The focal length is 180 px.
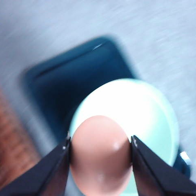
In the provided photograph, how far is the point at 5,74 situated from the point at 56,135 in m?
0.109

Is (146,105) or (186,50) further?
(186,50)

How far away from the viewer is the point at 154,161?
92 mm

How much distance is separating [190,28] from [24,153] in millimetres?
382

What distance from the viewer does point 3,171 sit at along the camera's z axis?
22.4 centimetres

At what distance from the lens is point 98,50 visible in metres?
0.308

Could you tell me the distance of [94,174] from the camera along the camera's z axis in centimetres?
11.0

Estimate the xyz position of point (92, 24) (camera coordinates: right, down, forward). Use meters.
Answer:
(-0.009, -0.127, 0.319)

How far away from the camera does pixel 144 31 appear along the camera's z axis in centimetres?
34.6

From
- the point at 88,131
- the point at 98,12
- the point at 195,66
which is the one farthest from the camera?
the point at 195,66

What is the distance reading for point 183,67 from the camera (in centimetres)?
35.3

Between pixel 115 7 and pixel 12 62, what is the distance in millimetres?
205

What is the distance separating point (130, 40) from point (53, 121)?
19.7 cm

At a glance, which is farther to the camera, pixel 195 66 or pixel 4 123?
pixel 195 66

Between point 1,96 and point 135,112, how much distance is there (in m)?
0.188

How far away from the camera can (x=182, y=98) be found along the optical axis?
13.30 inches

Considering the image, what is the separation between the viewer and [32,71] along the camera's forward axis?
0.881 feet

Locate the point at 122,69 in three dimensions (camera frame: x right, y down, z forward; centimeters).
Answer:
(4.2, -4.8, 31.3)

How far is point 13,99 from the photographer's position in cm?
25.8

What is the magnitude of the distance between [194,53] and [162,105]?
18.4cm

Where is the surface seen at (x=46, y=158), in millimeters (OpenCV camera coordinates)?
(-27, 31, 97)

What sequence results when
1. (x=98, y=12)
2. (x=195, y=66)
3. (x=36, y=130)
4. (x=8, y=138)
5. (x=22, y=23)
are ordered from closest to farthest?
(x=8, y=138), (x=36, y=130), (x=22, y=23), (x=98, y=12), (x=195, y=66)

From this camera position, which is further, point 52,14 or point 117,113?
point 52,14
